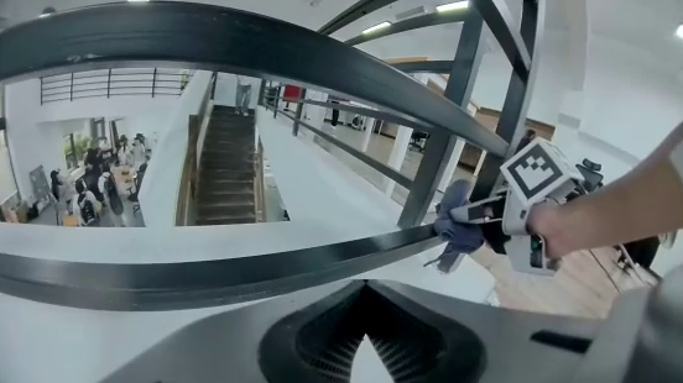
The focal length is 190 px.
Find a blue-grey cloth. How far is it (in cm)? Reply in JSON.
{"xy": [463, 239], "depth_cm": 29.1}
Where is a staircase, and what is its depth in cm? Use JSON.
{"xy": [227, 171], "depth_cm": 350.6}
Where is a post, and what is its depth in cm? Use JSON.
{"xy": [441, 145], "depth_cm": 46.3}
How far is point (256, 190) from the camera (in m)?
3.624
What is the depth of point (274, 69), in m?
0.146
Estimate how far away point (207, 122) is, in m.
3.729
